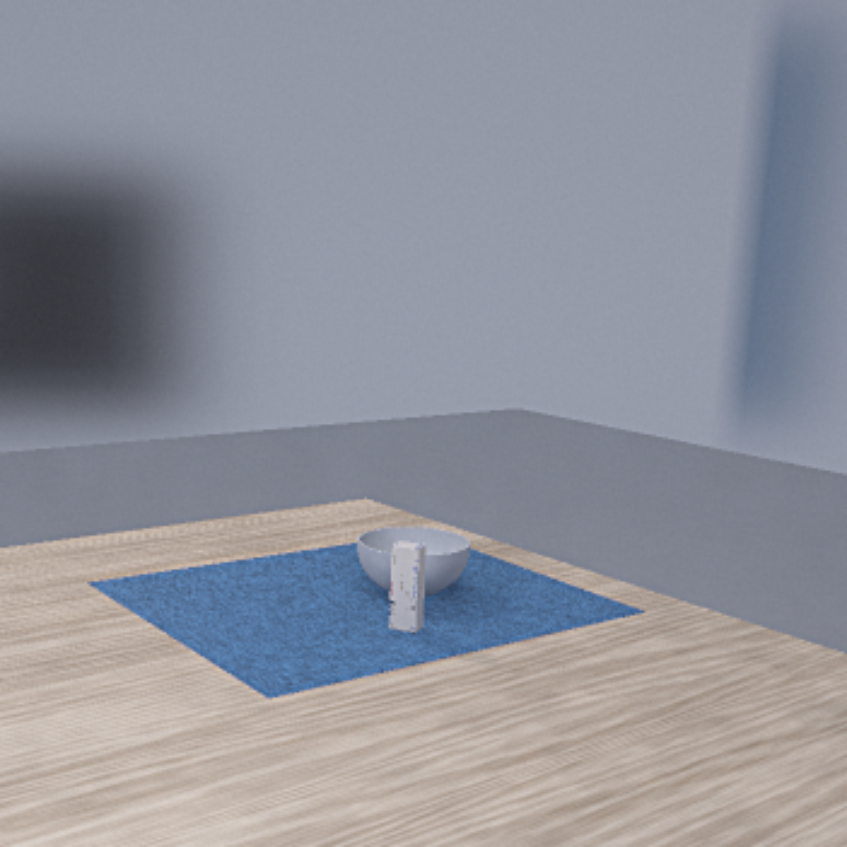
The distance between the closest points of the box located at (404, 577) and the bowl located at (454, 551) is 4.3 cm.
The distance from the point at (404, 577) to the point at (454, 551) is 13.7 cm.
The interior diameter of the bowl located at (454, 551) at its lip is 8.8 cm.
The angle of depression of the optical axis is 9 deg.
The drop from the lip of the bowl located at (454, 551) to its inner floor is 3.7 cm.
